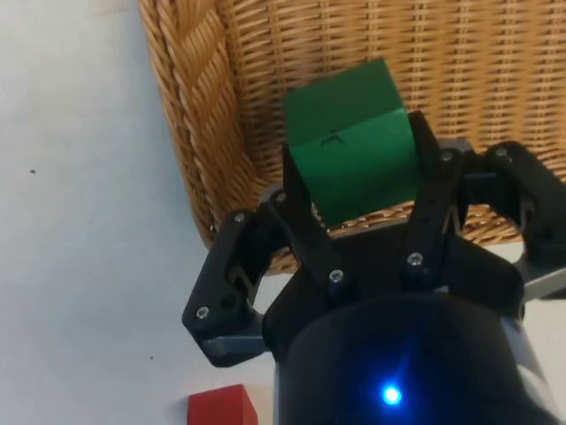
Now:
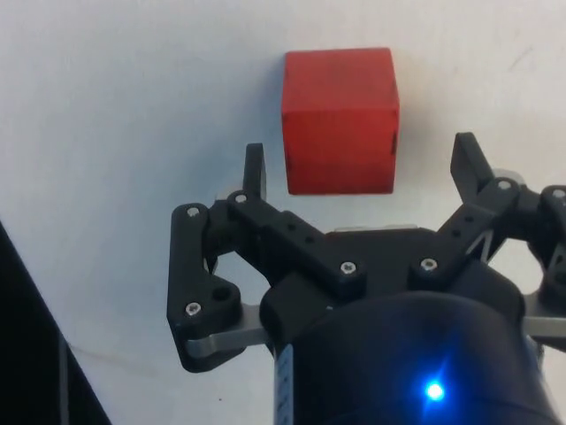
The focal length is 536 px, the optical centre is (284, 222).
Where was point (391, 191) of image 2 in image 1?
out of view
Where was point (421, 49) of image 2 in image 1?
[258, 379]
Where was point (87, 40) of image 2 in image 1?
[80, 411]
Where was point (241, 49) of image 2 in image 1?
[163, 398]
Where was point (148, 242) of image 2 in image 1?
out of view
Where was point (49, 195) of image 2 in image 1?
out of view
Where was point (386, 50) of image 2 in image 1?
[240, 384]
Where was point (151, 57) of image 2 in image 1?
[116, 411]
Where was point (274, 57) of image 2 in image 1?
[182, 397]
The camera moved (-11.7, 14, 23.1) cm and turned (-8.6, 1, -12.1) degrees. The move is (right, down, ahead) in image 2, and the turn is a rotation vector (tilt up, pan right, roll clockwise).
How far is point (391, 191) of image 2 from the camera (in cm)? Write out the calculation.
Same point in image 1: out of view, so can't triangulate
Depth by eye ≈ 25.6 cm
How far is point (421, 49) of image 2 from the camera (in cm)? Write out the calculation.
Same point in image 1: (258, 379)
Lens distortion: small
Without the rotation = (258, 379) rotated by (8.6, -1, 12.1) degrees = (227, 286)
Parallax in y = 286 - 49 = 237 px
Pixels from centre = 286 - 222 = 64 px
Depth = (focal length × move down - pixels from centre × move ahead) / parallax = (536 × 14 - 64 × 23.1) / 237 = (7504 - 1478.4) / 237 = 6025.6 / 237 = 25.4 cm
